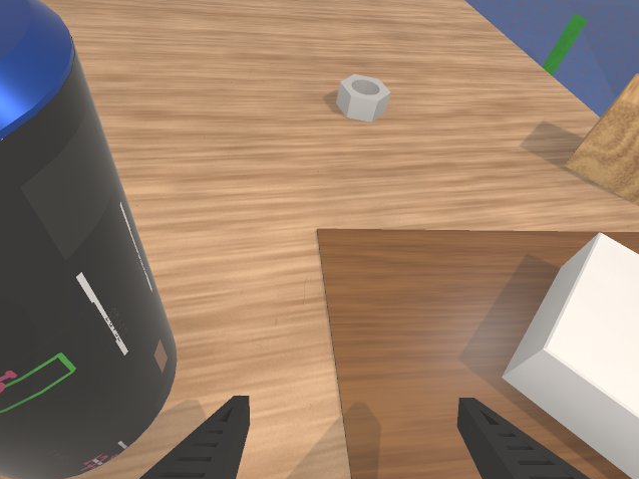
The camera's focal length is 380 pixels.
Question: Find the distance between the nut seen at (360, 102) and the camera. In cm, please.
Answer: Approximately 26 centimeters.

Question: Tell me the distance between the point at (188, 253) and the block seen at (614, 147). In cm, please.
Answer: Somewhere around 27 centimeters.

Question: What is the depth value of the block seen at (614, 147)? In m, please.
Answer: It's about 0.25 meters away.

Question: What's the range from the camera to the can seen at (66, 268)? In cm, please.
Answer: Depth: 6 centimeters.

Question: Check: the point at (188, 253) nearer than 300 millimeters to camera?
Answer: yes

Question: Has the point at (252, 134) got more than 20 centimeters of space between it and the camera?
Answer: yes

